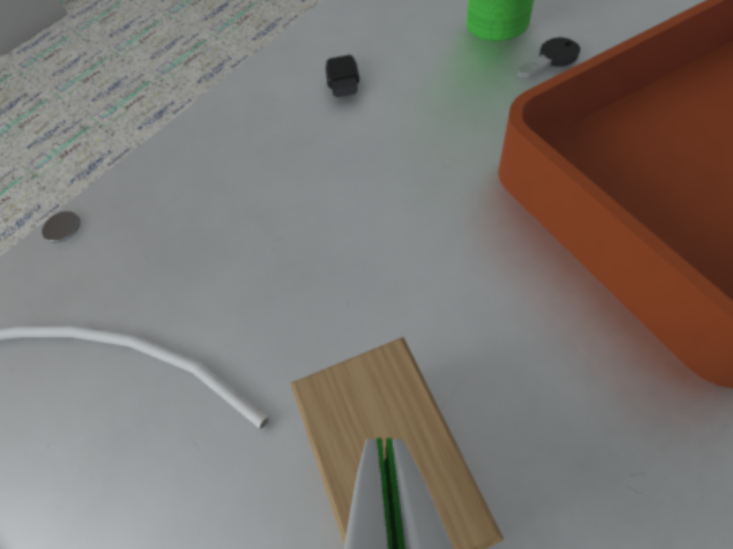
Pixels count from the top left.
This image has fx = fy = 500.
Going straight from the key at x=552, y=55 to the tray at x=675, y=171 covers 94 millimeters.
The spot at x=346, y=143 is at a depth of 258 millimeters.
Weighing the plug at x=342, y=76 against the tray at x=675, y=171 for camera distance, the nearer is the tray.
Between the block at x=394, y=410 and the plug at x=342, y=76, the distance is 200 millimeters.
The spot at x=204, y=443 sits 183 millimeters from the camera.
